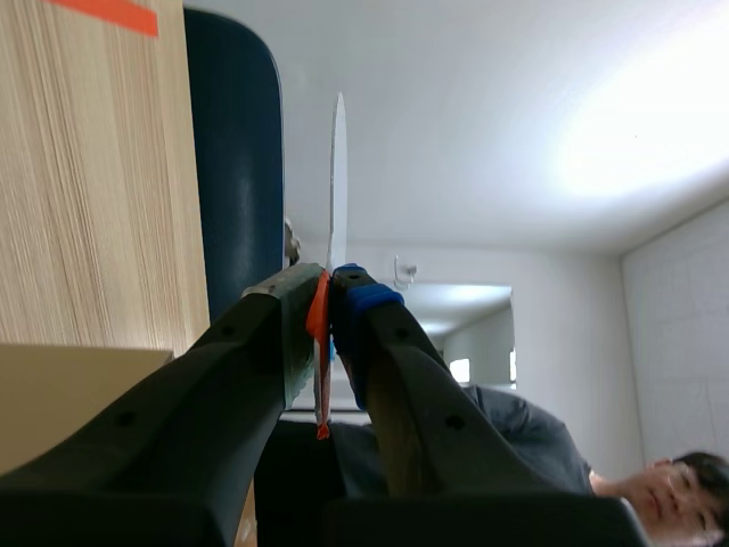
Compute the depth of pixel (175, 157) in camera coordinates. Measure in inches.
16.5 inches
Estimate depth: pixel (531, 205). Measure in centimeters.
210.7 centimeters
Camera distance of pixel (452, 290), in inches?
105.6 inches
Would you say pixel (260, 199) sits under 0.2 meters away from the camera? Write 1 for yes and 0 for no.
0
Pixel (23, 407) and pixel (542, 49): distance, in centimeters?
137.5 centimeters
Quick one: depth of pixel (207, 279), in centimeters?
53.0 centimeters
